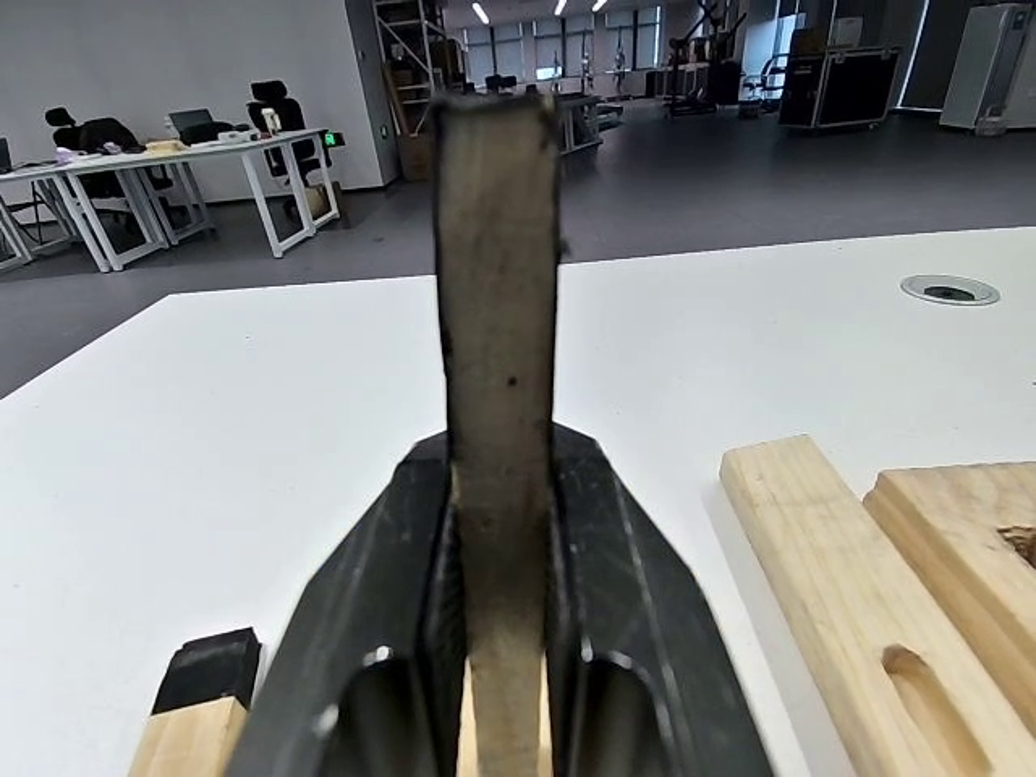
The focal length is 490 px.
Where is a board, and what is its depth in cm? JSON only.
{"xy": [915, 704], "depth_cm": 13.4}
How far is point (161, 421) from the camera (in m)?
0.33
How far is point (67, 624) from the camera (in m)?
0.20
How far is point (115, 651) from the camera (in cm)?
19.2
